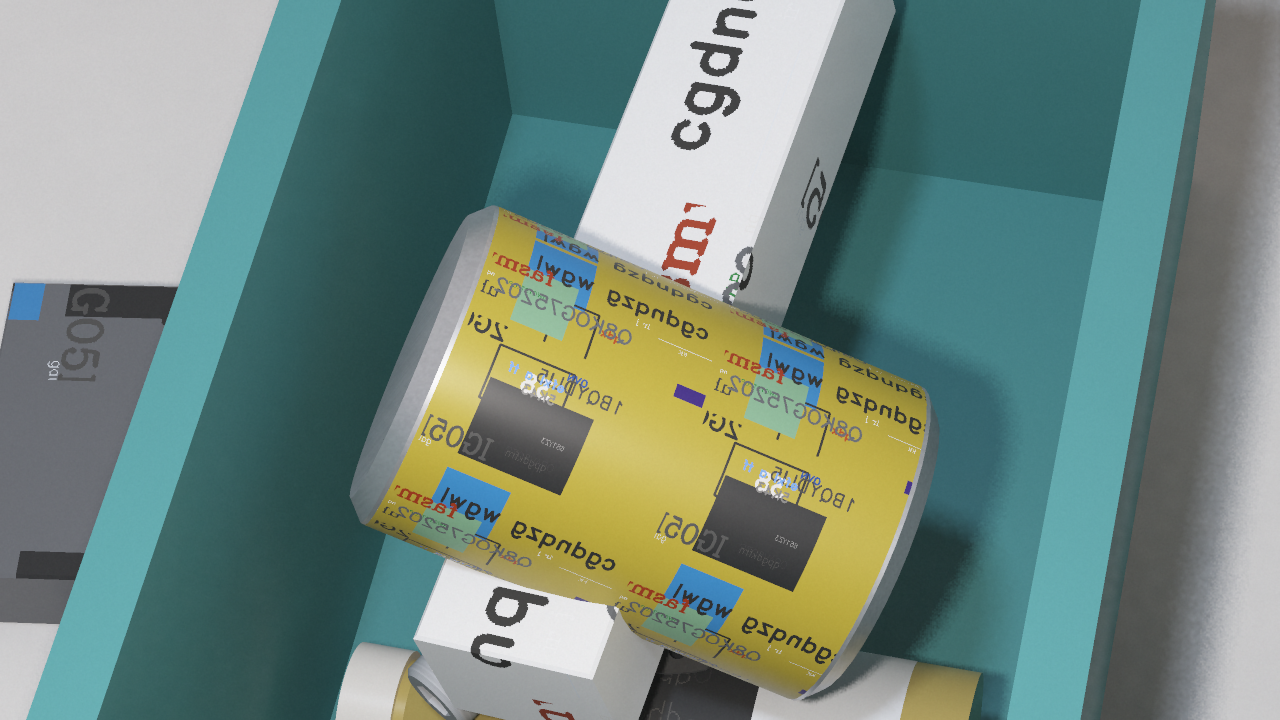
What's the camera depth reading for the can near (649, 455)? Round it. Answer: 69cm.
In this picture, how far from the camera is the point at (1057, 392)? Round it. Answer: 87cm.
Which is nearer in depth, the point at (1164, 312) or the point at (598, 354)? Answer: The point at (598, 354).
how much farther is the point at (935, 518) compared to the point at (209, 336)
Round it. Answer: 16cm.
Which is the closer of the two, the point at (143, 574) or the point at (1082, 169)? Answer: The point at (143, 574).
